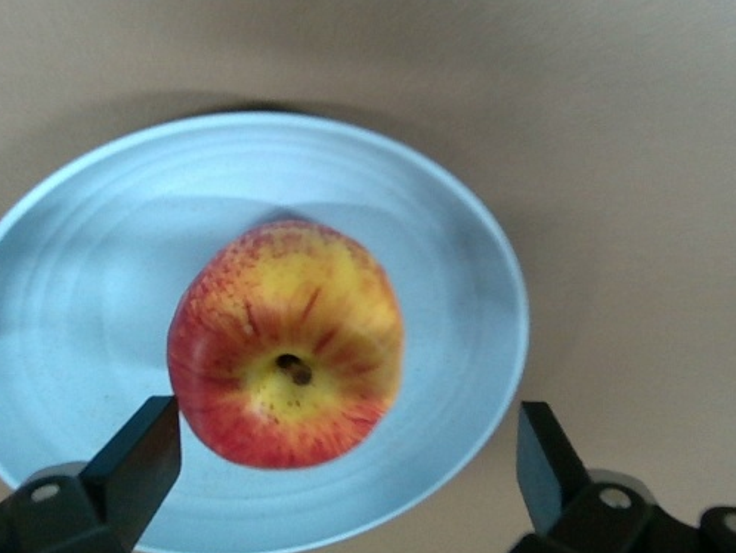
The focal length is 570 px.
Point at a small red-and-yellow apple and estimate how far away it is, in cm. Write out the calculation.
Position in the image: (287, 333)
Edge pixels: (285, 222), (285, 466)
Size in the image = 466 − 222 = 244 px
True size ≈ 7.5 cm
Distance from the camera = focal length × true size ÷ size in the image = 570 × 7.5 ÷ 244 = 17.5 cm
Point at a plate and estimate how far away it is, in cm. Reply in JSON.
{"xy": [74, 284], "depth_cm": 19.3}
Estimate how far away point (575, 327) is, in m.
0.258
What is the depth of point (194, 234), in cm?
19.8
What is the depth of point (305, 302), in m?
0.163
